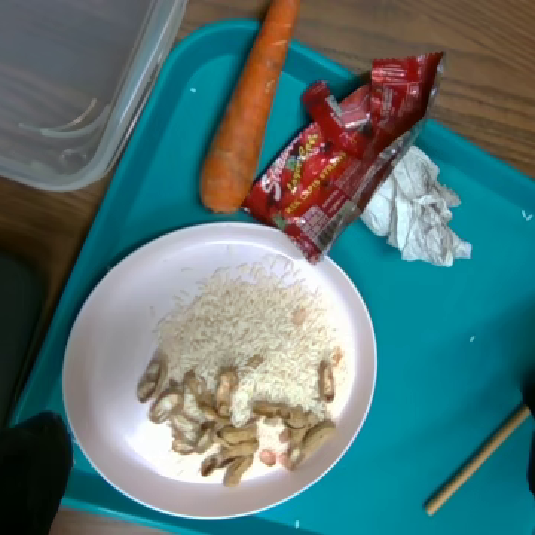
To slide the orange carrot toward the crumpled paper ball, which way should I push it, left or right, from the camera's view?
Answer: right
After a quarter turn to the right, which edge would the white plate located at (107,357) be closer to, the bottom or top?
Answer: top
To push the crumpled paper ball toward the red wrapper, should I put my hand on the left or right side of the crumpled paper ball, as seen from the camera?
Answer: right
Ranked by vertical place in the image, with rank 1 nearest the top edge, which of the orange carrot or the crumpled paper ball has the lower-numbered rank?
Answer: the orange carrot
